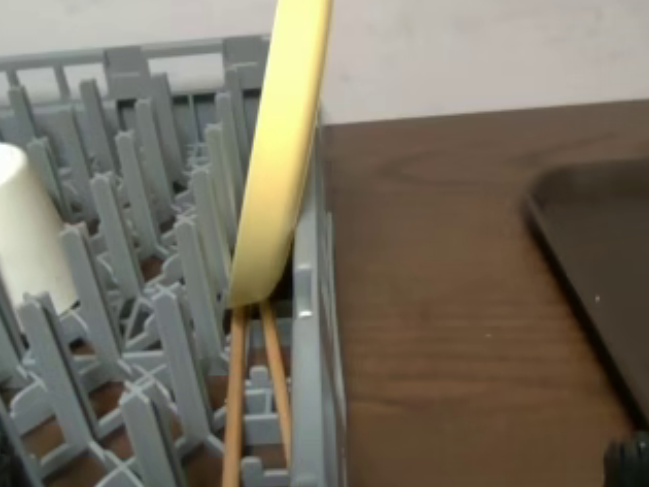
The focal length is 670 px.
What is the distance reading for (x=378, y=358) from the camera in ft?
1.154

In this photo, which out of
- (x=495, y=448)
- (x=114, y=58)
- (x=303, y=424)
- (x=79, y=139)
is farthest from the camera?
(x=114, y=58)

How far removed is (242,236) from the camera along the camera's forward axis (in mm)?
273

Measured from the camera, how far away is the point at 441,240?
1.445 ft

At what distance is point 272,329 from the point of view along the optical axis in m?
0.335

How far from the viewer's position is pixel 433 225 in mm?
456

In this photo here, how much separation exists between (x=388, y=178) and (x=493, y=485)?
28.3 cm

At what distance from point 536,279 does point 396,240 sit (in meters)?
0.094

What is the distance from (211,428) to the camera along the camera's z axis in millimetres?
292

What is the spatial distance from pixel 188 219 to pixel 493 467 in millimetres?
170

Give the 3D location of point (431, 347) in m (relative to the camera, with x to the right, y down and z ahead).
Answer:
(0.056, 0.055, 0.355)

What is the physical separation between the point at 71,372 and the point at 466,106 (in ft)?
1.466

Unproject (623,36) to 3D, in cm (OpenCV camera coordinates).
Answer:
(25.9, -18.0, 58.2)

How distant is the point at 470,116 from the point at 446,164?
9.9cm

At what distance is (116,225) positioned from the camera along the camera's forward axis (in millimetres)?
355

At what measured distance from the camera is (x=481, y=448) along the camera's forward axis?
0.975 ft

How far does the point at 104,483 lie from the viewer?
0.269m

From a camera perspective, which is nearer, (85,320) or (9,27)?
(85,320)

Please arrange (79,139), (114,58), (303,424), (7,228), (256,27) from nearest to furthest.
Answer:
(303,424) → (7,228) → (79,139) → (114,58) → (256,27)

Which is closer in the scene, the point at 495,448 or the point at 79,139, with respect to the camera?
the point at 495,448

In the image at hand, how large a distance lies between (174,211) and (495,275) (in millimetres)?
221

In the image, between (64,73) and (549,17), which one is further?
(549,17)

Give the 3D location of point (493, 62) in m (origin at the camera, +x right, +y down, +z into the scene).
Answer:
(0.148, -0.159, 0.590)
